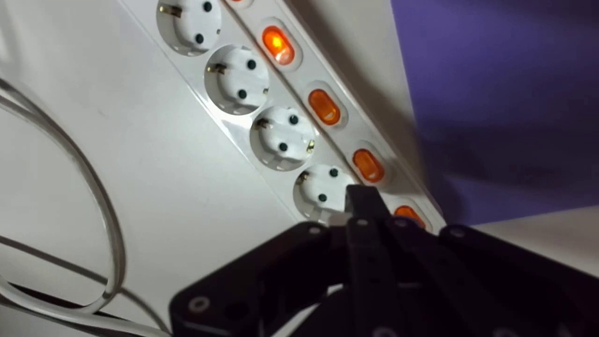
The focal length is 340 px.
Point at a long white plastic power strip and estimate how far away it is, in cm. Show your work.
Position in the image: (252, 82)
Edges: (238, 148), (335, 72)
Span in the image = sqrt((335 - 238)**2 + (148 - 72)**2) = 123 px
Real span ~ 7.4 cm
Depth = focal length * real span / span in the image = 340 * 7.4 / 123 = 20.5 cm
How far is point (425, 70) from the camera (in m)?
0.21
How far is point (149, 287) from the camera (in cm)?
30.8
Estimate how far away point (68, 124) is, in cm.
27.2
